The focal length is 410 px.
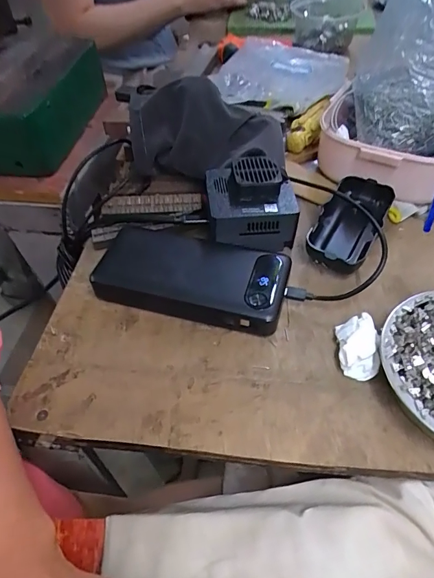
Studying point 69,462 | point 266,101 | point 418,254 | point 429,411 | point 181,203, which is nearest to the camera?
point 429,411

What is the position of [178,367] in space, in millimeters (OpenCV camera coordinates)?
(-28, 58, 300)

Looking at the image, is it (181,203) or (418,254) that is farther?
(181,203)

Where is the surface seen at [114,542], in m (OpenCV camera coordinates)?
(-0.063, 0.158, 0.254)

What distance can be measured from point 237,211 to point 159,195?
100 mm

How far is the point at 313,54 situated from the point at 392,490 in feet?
1.94

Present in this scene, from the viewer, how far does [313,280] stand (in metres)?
0.36

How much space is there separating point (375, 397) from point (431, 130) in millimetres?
255

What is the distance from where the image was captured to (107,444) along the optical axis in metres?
0.27

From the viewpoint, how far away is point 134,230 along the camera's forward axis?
1.244 ft

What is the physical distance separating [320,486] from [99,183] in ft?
1.62

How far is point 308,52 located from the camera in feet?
1.99

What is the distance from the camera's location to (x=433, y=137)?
37.9 centimetres

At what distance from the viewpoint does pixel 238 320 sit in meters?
0.31

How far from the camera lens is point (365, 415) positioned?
0.893 ft

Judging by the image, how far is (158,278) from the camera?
326 millimetres

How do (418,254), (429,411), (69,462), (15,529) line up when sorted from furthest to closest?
(418,254) → (69,462) → (429,411) → (15,529)

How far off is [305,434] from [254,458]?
3.7 cm

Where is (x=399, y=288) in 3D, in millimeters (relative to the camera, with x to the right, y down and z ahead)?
(154, -1, 345)

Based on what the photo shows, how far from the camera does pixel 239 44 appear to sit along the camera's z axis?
612 mm

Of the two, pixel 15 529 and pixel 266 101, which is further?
pixel 266 101

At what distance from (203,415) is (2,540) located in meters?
0.13

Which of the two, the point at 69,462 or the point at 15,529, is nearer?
the point at 15,529
